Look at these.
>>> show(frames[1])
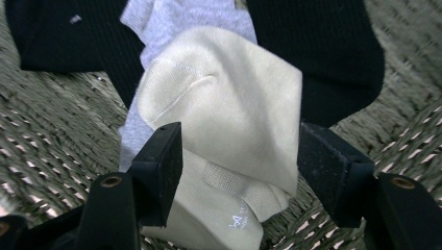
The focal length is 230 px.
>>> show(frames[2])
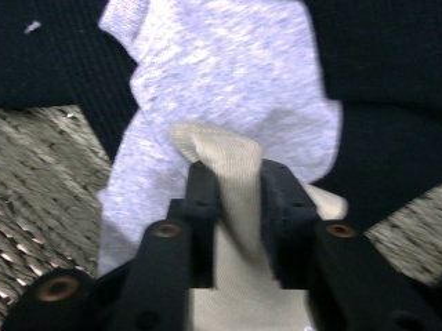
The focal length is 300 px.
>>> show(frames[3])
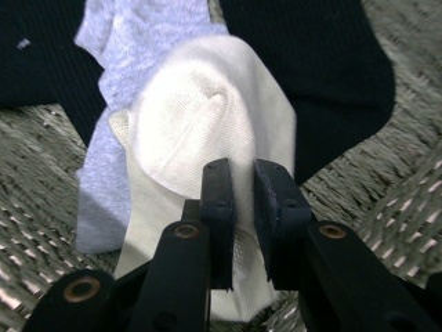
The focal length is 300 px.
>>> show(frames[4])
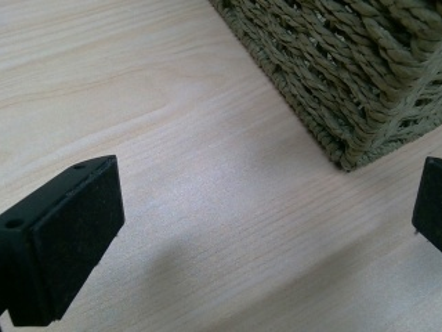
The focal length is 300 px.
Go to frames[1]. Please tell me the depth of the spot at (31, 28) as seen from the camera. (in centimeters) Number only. 15.2
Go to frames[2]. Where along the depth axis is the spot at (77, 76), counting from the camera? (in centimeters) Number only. 12.9
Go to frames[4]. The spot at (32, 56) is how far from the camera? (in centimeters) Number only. 16.7
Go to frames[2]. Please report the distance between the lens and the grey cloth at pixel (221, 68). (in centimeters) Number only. 11.5
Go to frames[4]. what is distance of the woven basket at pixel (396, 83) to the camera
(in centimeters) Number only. 8.1
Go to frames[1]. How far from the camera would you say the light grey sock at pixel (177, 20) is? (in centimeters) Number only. 13.9
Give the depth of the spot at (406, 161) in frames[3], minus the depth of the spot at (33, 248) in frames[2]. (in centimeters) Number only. 4.0
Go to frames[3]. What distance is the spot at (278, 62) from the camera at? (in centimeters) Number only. 16.7
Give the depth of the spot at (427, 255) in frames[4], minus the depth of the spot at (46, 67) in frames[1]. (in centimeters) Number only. -4.4
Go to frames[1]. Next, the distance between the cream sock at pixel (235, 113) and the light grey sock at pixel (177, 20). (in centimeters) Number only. 6.9
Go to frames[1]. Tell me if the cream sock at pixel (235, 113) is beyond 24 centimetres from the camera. No.
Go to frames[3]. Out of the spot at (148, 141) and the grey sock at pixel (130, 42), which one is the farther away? grey sock at pixel (130, 42)
